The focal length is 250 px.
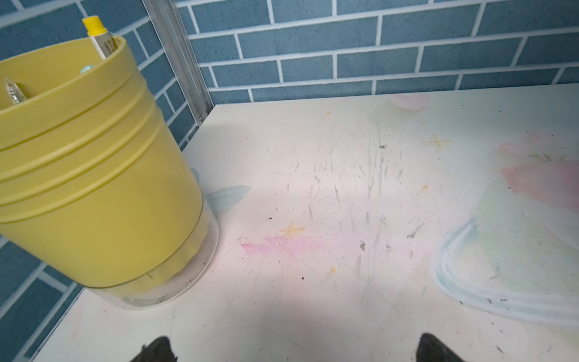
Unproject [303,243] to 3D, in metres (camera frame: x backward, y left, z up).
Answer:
(-0.221, -0.013, -0.054)

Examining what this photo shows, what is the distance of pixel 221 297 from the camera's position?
198 millimetres

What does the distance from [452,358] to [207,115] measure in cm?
47.3

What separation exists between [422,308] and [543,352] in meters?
0.068

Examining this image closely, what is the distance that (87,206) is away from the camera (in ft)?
0.449

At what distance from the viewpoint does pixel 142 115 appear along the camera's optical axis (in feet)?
0.492

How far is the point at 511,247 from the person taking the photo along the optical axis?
189 millimetres

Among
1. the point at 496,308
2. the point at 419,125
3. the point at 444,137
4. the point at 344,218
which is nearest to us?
the point at 496,308

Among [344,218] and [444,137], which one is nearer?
[344,218]

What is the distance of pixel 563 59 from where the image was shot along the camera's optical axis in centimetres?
34.0

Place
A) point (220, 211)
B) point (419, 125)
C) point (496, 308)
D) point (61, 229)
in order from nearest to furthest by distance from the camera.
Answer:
point (61, 229) < point (496, 308) < point (220, 211) < point (419, 125)

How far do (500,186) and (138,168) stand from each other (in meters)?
0.301

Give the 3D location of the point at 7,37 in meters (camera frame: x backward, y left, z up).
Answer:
(-0.239, 0.256, 0.122)

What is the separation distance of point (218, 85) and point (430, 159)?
1.155ft

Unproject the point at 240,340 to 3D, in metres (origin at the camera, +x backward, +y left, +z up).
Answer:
(-0.173, 0.035, -0.107)

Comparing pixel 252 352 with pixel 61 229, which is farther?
pixel 252 352

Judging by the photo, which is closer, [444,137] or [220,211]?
[220,211]

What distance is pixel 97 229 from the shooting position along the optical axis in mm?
145

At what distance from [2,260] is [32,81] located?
159mm

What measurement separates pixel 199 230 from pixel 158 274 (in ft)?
0.139

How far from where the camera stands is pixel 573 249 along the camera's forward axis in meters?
0.182

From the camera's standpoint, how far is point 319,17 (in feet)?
1.175

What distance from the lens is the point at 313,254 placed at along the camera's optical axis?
0.698ft
